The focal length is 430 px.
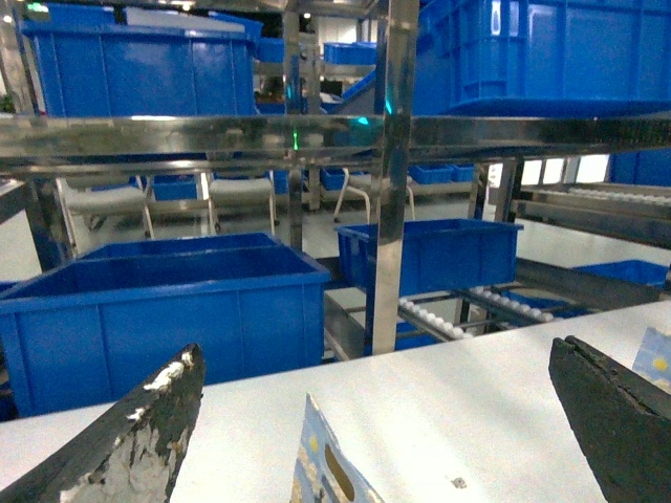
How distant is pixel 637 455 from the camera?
3.04 inches

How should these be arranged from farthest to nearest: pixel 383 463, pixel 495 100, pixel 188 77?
1. pixel 188 77
2. pixel 495 100
3. pixel 383 463

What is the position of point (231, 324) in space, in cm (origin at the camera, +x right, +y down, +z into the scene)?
(-17.2, 9.8, 63.8)

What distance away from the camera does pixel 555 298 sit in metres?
1.171

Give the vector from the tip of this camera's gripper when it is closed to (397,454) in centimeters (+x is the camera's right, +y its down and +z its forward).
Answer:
(5.1, 19.7, 37.3)

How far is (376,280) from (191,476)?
0.330m

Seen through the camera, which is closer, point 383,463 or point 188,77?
point 383,463

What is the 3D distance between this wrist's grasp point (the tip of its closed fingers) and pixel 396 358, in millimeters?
552

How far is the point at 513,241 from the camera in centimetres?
119.6

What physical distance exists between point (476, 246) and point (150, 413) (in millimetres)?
1166

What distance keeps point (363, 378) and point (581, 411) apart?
1.697 feet

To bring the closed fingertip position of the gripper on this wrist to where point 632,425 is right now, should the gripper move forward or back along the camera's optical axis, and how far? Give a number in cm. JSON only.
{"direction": "back", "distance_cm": 2.2}

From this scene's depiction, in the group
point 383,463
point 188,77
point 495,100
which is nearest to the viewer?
point 383,463

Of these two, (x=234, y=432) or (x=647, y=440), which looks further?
(x=234, y=432)

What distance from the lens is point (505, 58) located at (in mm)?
544

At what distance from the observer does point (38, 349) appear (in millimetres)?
570

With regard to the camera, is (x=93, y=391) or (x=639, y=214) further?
(x=639, y=214)

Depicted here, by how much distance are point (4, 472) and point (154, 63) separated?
60.1 cm

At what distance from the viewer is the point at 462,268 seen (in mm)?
1172

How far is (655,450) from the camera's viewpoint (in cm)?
7.3

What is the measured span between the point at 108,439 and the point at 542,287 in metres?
1.288

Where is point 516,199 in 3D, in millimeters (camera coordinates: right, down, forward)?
(583, -205, 1435)

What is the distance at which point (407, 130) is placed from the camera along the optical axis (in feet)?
1.742

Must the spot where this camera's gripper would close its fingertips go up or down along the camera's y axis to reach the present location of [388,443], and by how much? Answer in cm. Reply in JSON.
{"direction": "down", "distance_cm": 19.1}

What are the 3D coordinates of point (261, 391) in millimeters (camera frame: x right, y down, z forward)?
(-111, 176, 562)

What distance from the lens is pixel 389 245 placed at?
589 millimetres

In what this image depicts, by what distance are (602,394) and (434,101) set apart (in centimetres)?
61.4
